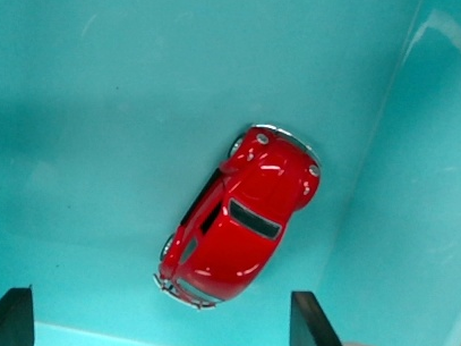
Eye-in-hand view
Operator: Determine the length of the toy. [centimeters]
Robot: 11.4 cm.
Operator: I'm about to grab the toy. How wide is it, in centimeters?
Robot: 4.8 cm.
